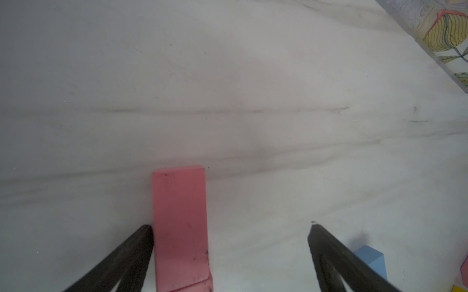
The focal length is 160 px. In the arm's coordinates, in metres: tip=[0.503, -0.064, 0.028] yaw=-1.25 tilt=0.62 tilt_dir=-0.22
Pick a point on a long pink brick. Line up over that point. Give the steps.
Long pink brick: pixel (179, 227)
Spot straight below the gripper: (222, 222)
Offset right in the image ~ -0.029 m
Offset up in the image ~ 0.007 m, ignoring height (the point only appears below the landing spot because of the viewpoint)
Image right, in the arm's axes = (cos(yaw), sin(yaw)) = (cos(-1.25), sin(-1.25)) = (0.315, -0.949)
Image up, in the arm's axes = (-sin(yaw), cos(yaw)) = (0.949, 0.315)
Move = offset right * image right + offset up * image up = -0.029 * (0.315, -0.949) + 0.007 * (0.949, 0.315) = (-0.002, 0.030) m
New position = tip + move = (0.503, -0.064) + (-0.002, 0.030) = (0.501, -0.034) m
Length of the move = sqrt((-0.002)**2 + 0.030**2) = 0.030 m
Lined up before moving (within 0.02 m)? 0.030 >= 0.02, so no
